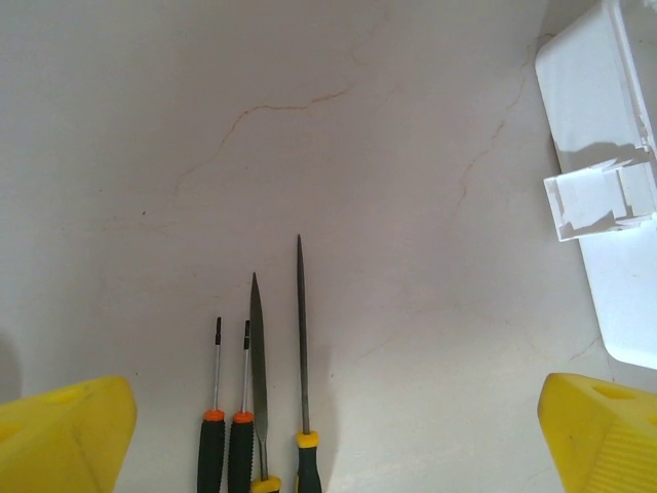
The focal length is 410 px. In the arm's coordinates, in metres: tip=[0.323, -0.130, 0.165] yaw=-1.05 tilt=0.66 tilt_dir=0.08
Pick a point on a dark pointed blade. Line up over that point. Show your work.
Dark pointed blade: at (259, 369)
Going straight down, the gripper lands at: (256, 340)
Gap right in the picture ≈ 0.001 m
Gap up in the picture ≈ -0.016 m
Picture right, in the arm's axes = (cos(yaw), sin(yaw)) = (cos(-1.05), sin(-1.05)) = (0.498, -0.867)
Picture up, in the arm's axes = (-sin(yaw), cos(yaw)) = (0.867, 0.498)
Move = gap right × picture right + gap up × picture up = 0.001 × (0.498, -0.867) + (-0.016) × (0.867, 0.498) = (-0.013, -0.009) m
Goal = tip + move = (0.323, -0.130) + (-0.013, -0.009) = (0.310, -0.139) m
Distance to move = √((-0.013)² + (-0.009)²) = 0.016 m
Lined up already (within 0.02 m)? 0.016 < 0.02, so yes
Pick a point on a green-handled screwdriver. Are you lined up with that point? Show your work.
Green-handled screwdriver: at (311, 444)
Going straight down, the gripper lands at: (256, 340)
Gap right in the picture ≈ 0.029 m
Gap up in the picture ≈ -0.057 m
Picture right, in the arm's axes = (cos(yaw), sin(yaw)) = (cos(-1.05), sin(-1.05)) = (0.498, -0.867)
Picture up, in the arm's axes = (-sin(yaw), cos(yaw)) = (0.867, 0.498)
Move = gap right × picture right + gap up × picture up = 0.029 × (0.498, -0.867) + (-0.057) × (0.867, 0.498) = (-0.035, -0.054) m
Goal = tip + move = (0.323, -0.130) + (-0.035, -0.054) = (0.288, -0.184) m
Distance to move = √((-0.035)² + (-0.054)²) = 0.064 m
Lined up (within 0.02 m)? 0.064 ≥ 0.02, so no
